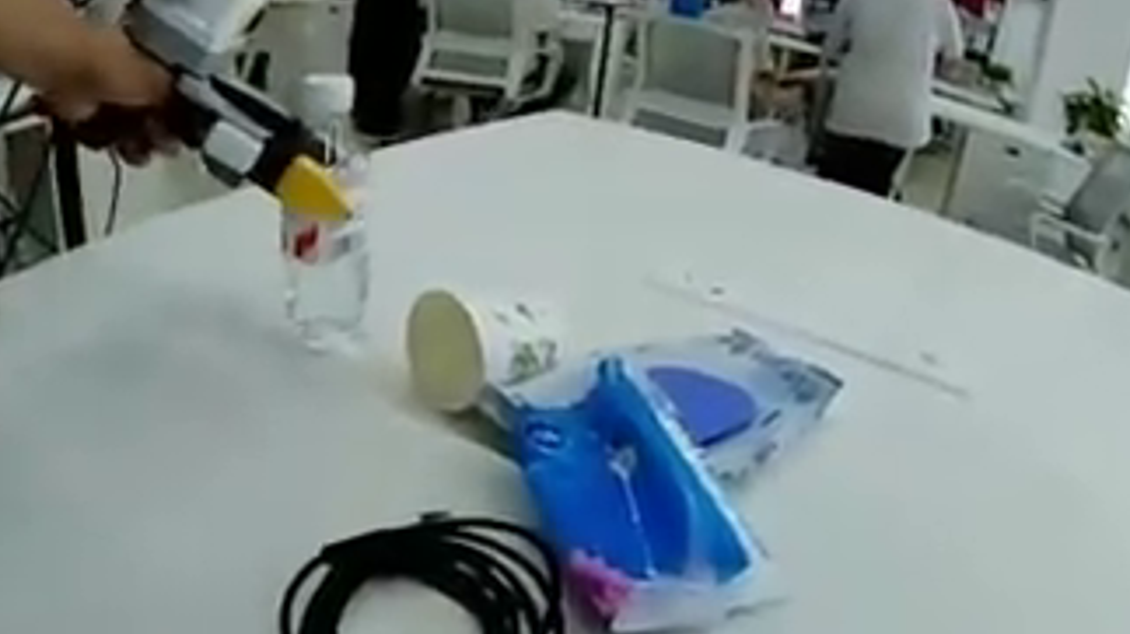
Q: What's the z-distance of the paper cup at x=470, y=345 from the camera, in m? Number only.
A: 0.403
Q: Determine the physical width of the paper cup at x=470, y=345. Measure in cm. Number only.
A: 5.3
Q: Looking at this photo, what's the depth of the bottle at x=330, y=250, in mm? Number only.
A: 434
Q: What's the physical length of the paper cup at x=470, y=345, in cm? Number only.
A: 9.3
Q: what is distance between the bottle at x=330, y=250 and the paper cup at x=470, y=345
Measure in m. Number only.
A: 0.120
